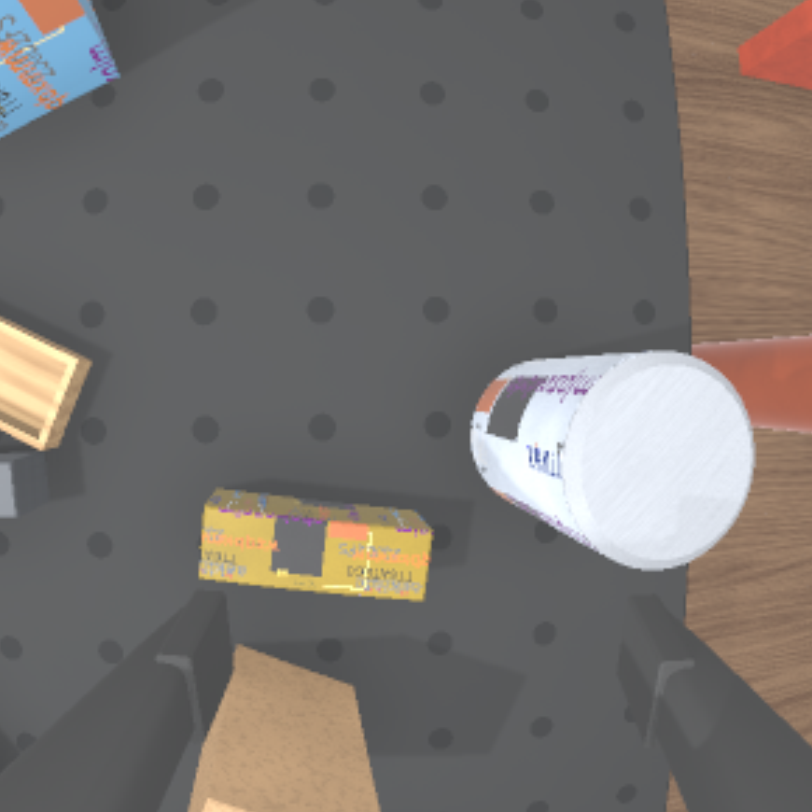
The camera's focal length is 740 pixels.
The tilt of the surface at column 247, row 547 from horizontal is 0 degrees.
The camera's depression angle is 81 degrees.
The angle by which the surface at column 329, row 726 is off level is 90 degrees.
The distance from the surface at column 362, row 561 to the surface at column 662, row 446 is 12 cm.
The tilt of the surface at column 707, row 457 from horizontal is 0 degrees.
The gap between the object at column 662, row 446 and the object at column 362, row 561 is 3 cm.
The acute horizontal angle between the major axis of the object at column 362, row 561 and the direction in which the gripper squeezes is 7 degrees.
